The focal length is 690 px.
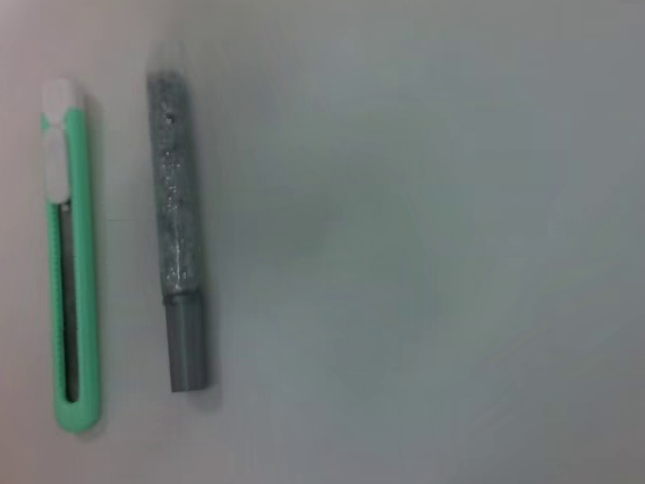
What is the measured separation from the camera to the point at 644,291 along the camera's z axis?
0.203 metres

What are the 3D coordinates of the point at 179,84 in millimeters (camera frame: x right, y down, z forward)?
(-52, -57, 250)

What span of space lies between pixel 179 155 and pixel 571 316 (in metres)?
0.138

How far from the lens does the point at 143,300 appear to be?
0.245 meters

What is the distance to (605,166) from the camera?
0.692ft

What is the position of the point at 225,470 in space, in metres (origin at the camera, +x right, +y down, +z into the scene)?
(-0.032, 0.075, 0.228)

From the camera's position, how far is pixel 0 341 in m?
0.258

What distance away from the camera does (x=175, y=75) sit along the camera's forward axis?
0.828 ft

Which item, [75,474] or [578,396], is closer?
[578,396]

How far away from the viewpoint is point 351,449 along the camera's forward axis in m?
0.218

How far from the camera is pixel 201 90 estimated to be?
0.251 metres

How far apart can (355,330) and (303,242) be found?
0.114 ft

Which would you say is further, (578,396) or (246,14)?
(246,14)

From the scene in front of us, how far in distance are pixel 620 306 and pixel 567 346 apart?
0.75 inches

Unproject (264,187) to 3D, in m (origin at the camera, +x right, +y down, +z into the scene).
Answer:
(-0.020, -0.019, 0.240)

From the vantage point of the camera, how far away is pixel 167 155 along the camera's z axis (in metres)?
0.241

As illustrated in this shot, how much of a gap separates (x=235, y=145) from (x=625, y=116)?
127mm

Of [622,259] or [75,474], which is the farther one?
[75,474]

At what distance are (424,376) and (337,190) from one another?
0.221 feet

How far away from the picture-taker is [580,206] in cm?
21.1

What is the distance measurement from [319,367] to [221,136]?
0.292 ft
